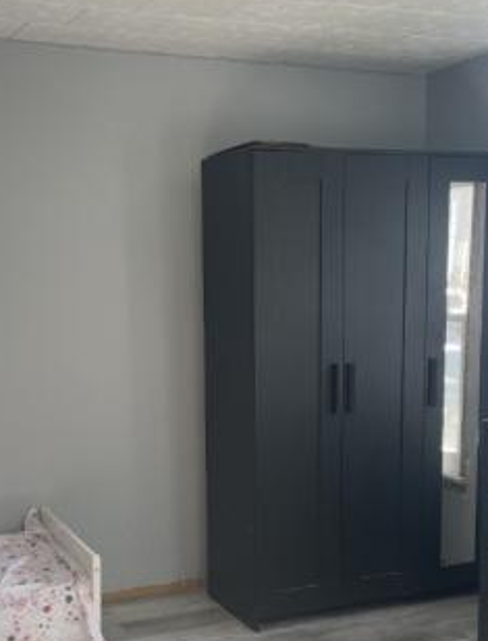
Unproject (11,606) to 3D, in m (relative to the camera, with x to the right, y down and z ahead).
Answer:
(-0.84, 1.03, 3.29)

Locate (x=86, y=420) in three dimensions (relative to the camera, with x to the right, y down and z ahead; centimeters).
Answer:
(-71, 45, 420)

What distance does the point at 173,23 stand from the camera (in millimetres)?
3817

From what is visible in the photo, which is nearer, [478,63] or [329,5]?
[329,5]

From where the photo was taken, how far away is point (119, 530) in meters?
4.26

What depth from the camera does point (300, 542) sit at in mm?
3944

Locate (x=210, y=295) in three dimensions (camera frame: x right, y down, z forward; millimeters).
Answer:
(-150, -107, 4269)

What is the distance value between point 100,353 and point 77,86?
1145 mm

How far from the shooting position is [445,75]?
4793mm

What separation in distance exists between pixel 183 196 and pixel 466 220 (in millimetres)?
1260

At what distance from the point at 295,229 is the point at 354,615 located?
1690 mm

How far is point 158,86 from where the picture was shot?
4309mm

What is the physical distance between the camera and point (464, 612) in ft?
13.5

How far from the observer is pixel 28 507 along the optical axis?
4080 mm

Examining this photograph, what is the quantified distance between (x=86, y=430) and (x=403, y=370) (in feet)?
4.67

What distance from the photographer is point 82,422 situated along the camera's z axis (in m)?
4.19

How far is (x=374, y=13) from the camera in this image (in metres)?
3.78

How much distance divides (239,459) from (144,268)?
3.21 ft

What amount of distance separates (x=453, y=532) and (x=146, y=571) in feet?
4.69

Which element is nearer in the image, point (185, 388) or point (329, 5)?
point (329, 5)
